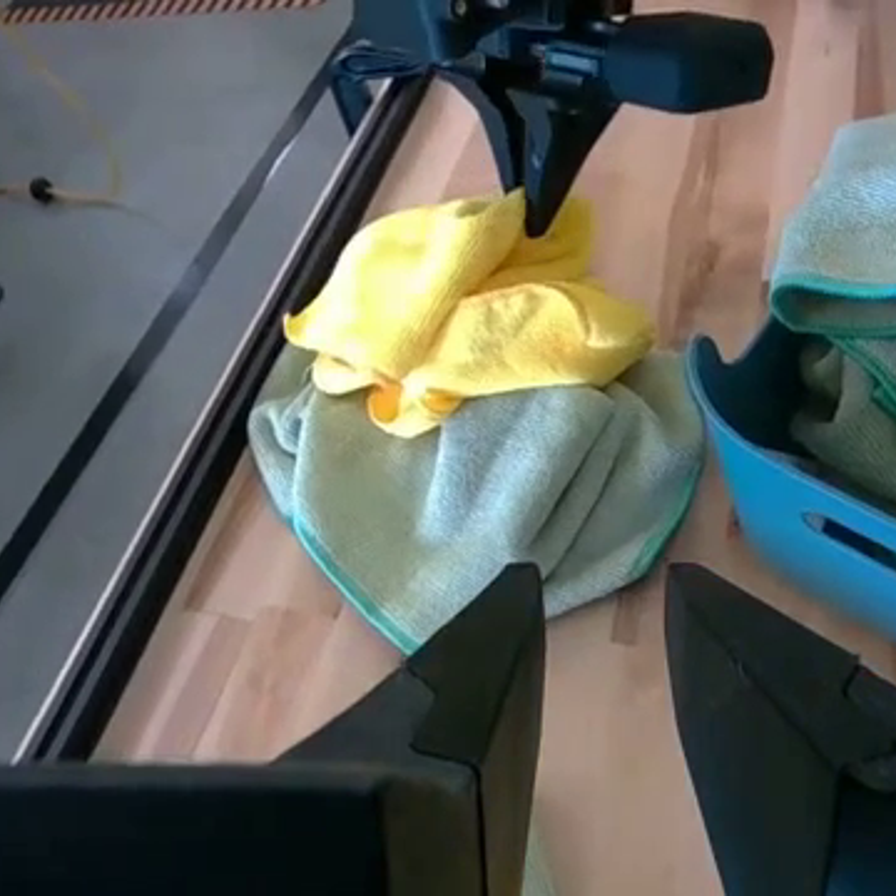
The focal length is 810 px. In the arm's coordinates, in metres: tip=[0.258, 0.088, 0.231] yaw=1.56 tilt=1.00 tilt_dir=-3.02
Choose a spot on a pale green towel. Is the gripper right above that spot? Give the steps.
Pale green towel: pixel (479, 474)
Spot straight below the gripper: (698, 886)
Offset right in the image ≈ -0.079 m
Offset up in the image ≈ 0.169 m
Image right, in the arm's axes = (cos(yaw), sin(yaw)) = (cos(1.56), sin(1.56)) = (0.011, 1.000)
Image up, in the arm's axes = (-sin(yaw), cos(yaw)) = (-1.000, 0.011)
Move = offset right · image right + offset up · image up = -0.079 · (0.011, 1.000) + 0.169 · (-1.000, 0.011) = (-0.170, -0.077) m
Goal = tip + move = (0.258, 0.088) + (-0.170, -0.077) = (0.088, 0.011) m
Length of the move = √((-0.170)² + (-0.077)²) = 0.187 m
Lined up (within 0.02 m)? 0.187 ≥ 0.02, so no
